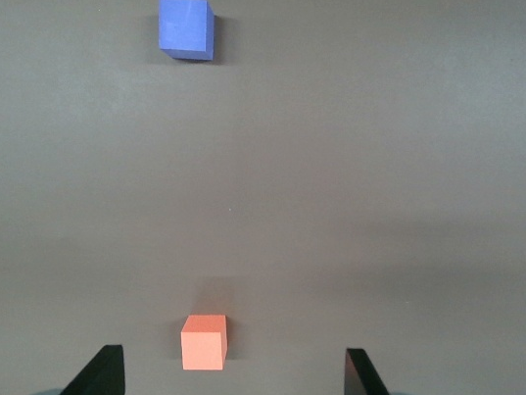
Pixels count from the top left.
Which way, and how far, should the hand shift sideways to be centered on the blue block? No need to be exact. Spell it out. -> left by eighty-two millimetres
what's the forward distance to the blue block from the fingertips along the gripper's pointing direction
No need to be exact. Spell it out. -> three hundred thirty-seven millimetres
